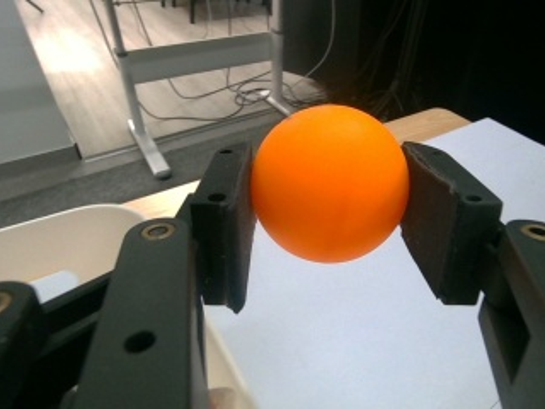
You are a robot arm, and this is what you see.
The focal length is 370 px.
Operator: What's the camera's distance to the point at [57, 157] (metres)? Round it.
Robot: Its depth is about 1.66 m.
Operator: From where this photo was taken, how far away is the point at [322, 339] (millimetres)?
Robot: That's 307 mm.
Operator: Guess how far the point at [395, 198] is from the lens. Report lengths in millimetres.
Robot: Roughly 97 mm.
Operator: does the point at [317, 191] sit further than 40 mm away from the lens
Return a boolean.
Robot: true
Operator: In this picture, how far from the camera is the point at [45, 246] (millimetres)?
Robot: Close to 215 mm.
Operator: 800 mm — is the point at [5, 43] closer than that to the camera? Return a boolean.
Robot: false
